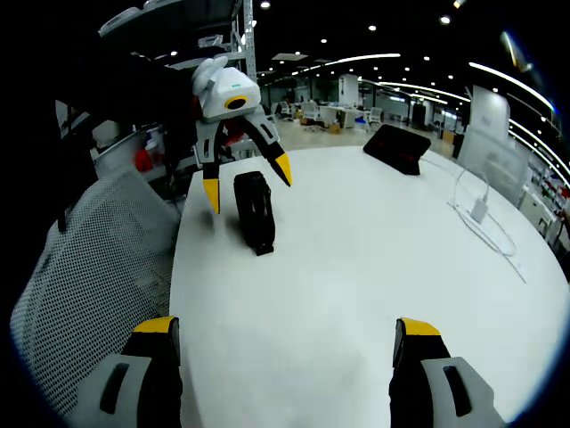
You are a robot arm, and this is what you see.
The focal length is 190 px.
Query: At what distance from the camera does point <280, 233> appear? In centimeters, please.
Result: 26.5
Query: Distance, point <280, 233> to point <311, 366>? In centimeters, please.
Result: 17.9
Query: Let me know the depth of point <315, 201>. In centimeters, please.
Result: 32.0
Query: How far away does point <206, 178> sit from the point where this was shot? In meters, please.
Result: 0.246
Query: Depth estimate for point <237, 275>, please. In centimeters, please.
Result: 20.9
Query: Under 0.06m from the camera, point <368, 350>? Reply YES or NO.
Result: NO
